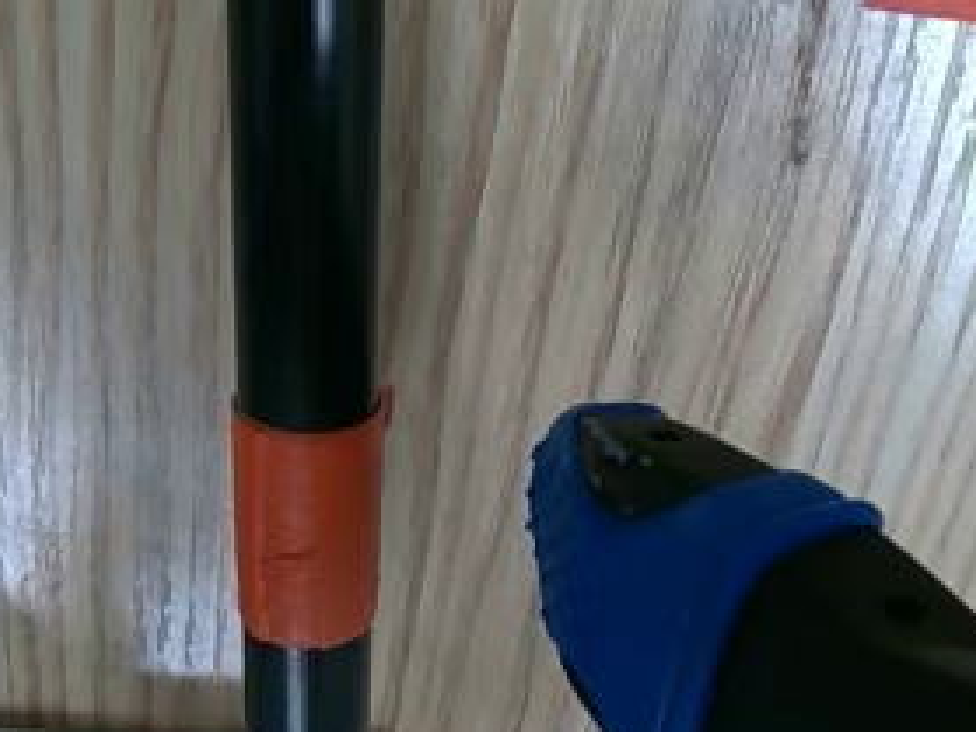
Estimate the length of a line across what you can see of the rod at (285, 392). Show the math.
Physical size ≈ 1.1 cm
Opposite edges: (236, 392), (376, 392)
Size in pixels = 376 − 236 = 140 px
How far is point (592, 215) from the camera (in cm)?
12.9
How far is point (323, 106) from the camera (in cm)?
9.7
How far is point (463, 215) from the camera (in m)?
0.129
